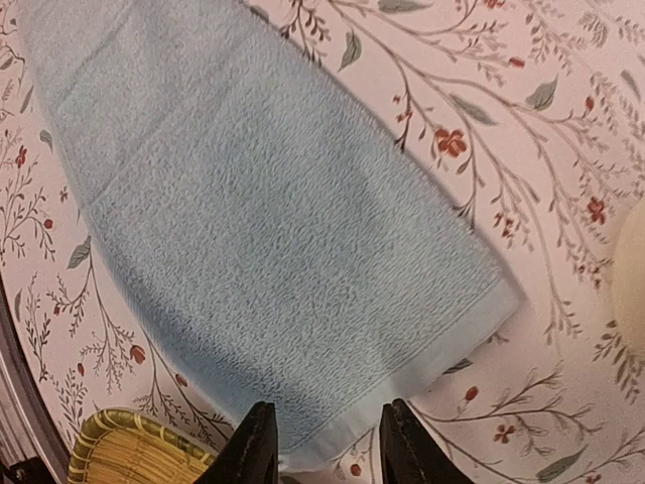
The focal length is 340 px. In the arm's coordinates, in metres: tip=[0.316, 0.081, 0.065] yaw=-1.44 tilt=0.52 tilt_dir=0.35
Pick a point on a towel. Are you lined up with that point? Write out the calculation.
Towel: at (289, 257)
Going straight down, the gripper lands at: (344, 359)
Error right in the image ≈ -0.026 m
Error up in the image ≈ 0.049 m
Image right, in the arm's axes = (cos(yaw), sin(yaw)) = (cos(-1.44), sin(-1.44)) = (0.130, -0.991)
Image up, in the arm's axes = (-sin(yaw), cos(yaw)) = (0.991, 0.130)
Move = error right × image right + error up × image up = -0.026 × (0.130, -0.991) + 0.049 × (0.991, 0.130) = (0.045, 0.032) m
Goal = tip + move = (0.316, 0.081) + (0.045, 0.032) = (0.361, 0.113) m
Length of the move = √(0.045² + 0.032²) = 0.055 m
Lined up (within 0.02 m)? 0.055 ≥ 0.02, so no
